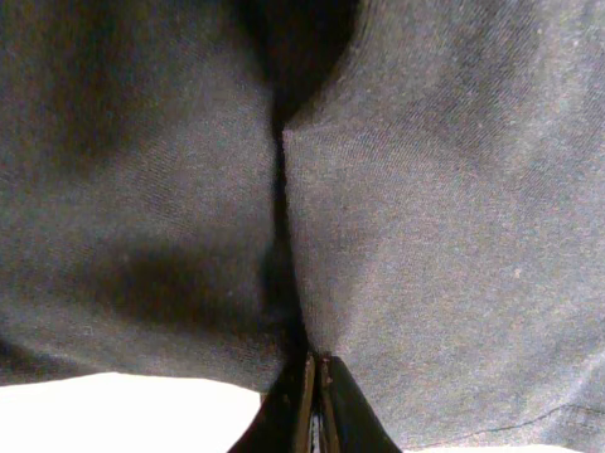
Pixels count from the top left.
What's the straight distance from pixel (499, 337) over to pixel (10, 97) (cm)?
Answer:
13.4
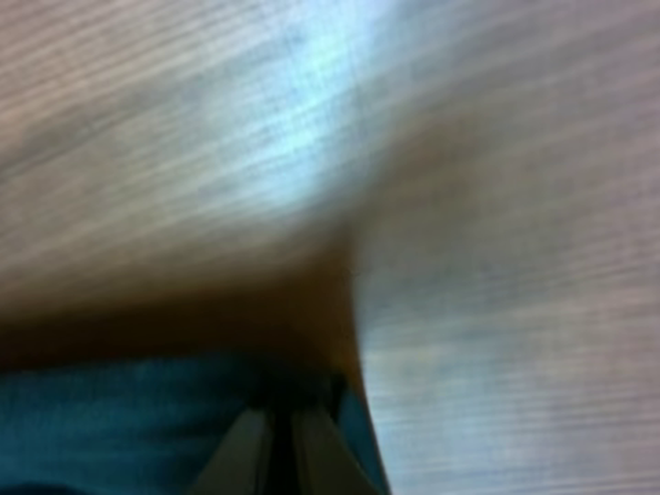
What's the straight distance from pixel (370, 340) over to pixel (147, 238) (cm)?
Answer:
10.1
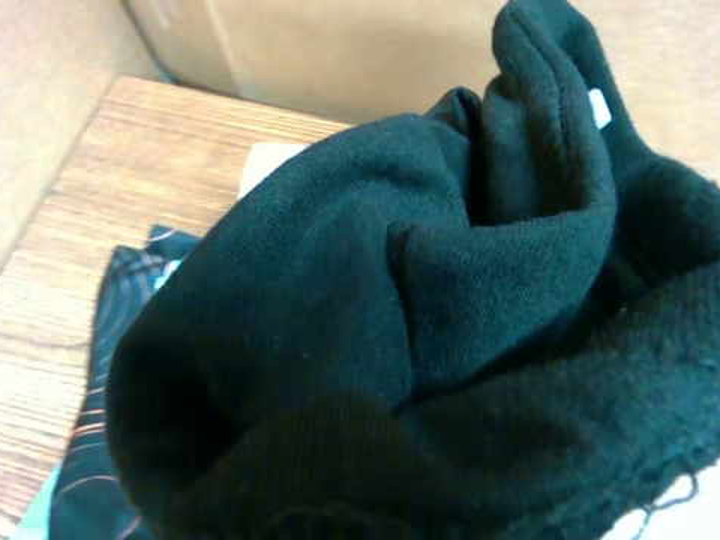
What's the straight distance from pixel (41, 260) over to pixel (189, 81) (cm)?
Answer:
22.6
